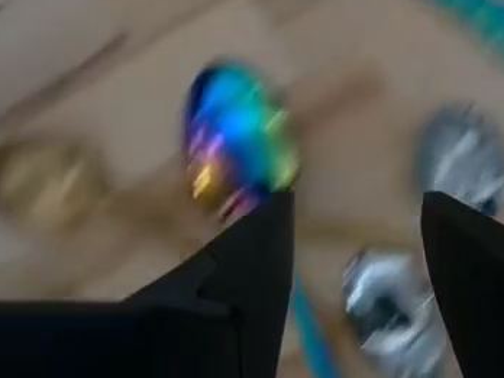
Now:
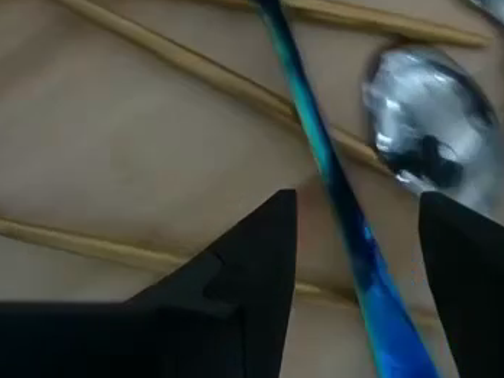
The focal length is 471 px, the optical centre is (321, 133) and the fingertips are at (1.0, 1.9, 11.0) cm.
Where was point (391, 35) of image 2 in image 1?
[372, 240]
